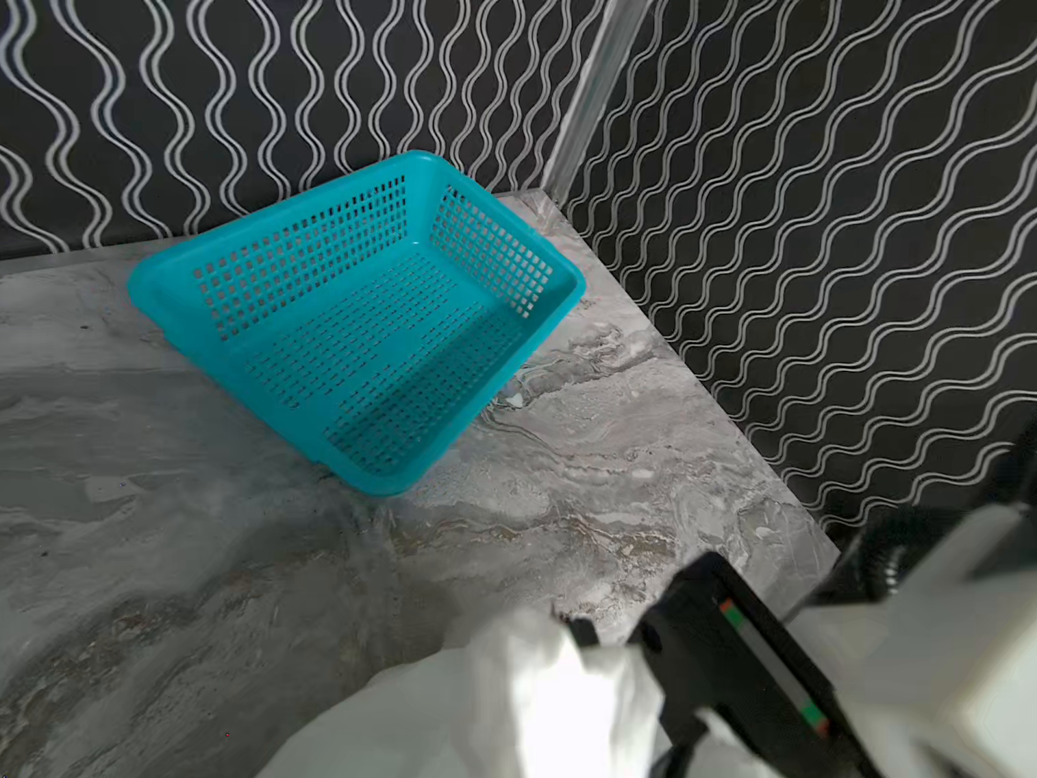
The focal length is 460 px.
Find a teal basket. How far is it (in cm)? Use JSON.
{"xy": [363, 306], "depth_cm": 52.9}
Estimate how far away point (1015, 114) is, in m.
0.420
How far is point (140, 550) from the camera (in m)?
0.339
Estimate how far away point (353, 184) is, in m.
0.485
